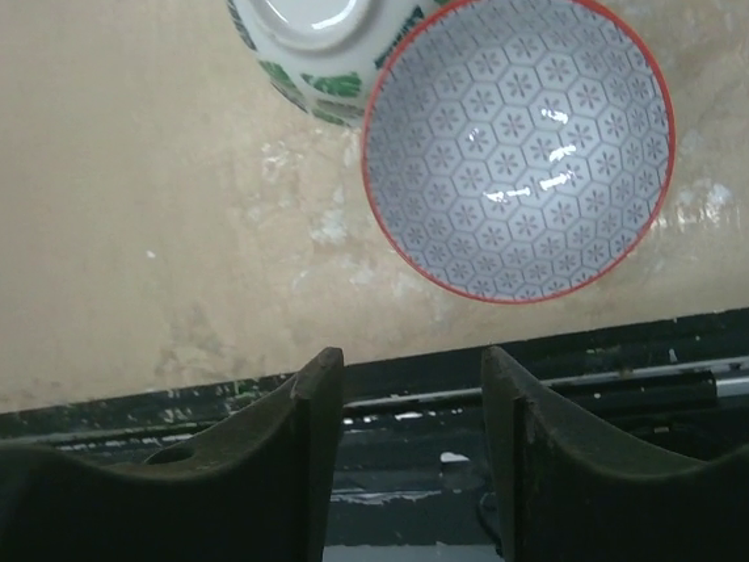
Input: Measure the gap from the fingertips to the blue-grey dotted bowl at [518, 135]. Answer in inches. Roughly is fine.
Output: ~4 inches.
